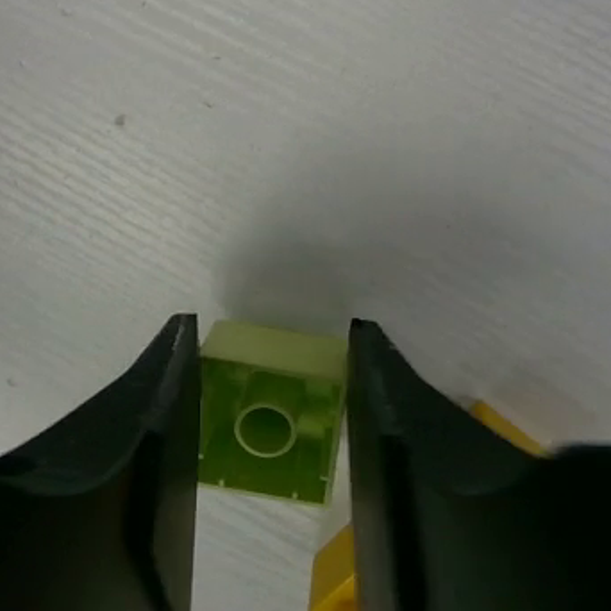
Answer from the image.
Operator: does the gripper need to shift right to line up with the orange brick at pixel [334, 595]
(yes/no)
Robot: yes
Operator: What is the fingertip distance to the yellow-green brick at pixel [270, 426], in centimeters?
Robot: 1.9
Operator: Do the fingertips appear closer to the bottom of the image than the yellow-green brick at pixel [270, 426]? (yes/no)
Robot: no
